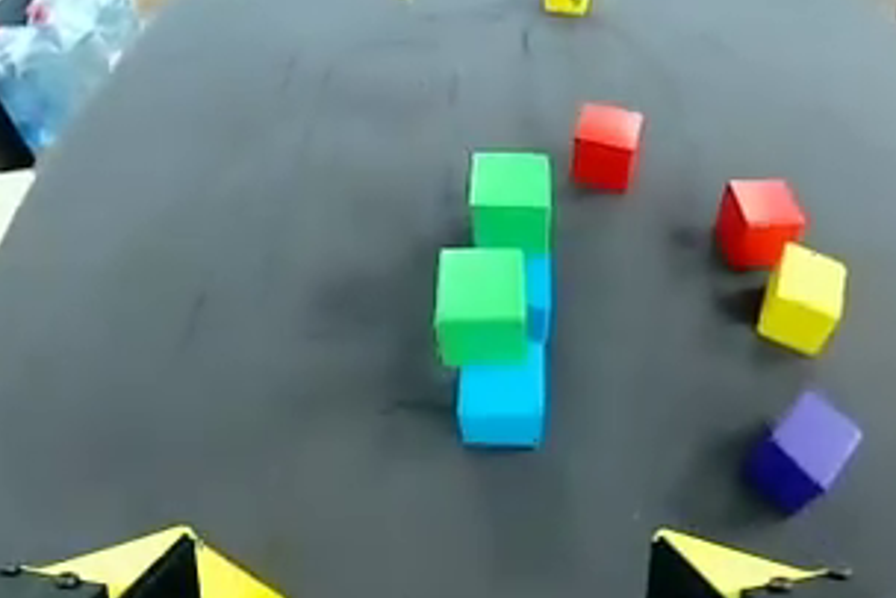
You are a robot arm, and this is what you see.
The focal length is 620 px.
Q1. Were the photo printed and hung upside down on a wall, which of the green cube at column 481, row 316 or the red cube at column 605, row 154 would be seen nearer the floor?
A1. the red cube

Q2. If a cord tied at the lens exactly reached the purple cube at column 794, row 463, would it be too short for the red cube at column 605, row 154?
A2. yes

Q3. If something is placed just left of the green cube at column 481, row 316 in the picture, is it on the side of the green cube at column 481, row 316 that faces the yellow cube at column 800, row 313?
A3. no

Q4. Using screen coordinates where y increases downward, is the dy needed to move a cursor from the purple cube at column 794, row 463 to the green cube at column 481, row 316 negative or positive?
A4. negative

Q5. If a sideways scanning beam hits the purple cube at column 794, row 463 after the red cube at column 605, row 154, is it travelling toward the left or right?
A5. right

